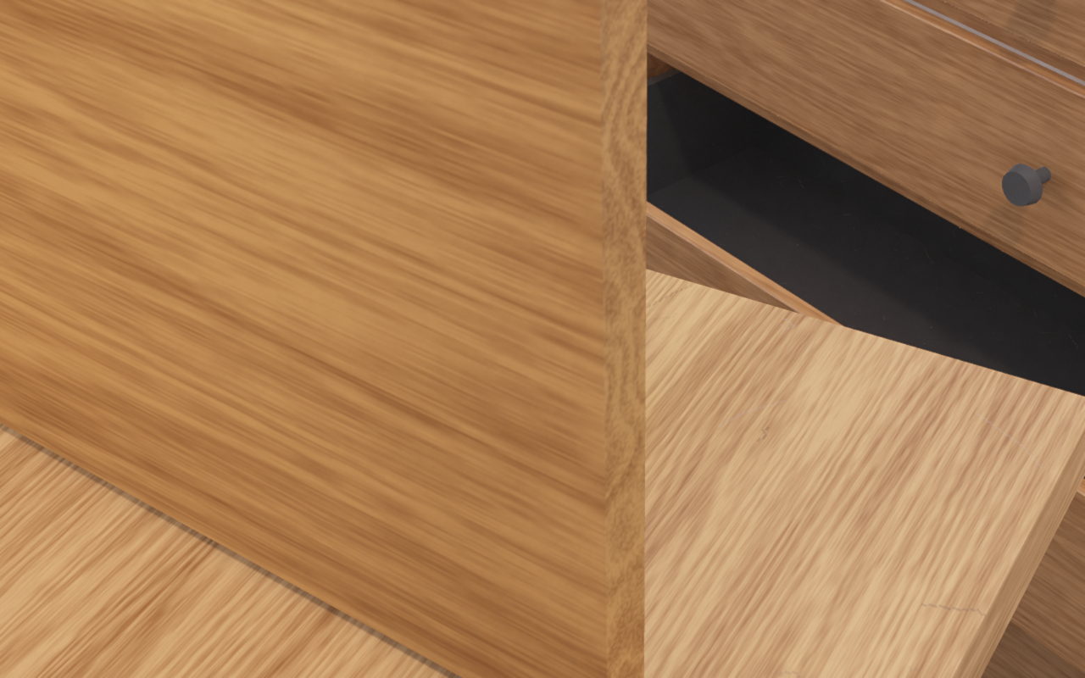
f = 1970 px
measured depth of pixel (408,557) (inches):
17.6
camera-to-pixel (547,465) distance (inches):
15.7
spatial distance pixel (408,557) to pixel (730,613) (inches):
3.3
depth reading for pixel (86,604) (inches):
19.1
3D distance between pixel (168,377) and pixel (547,465) (inches):
4.7
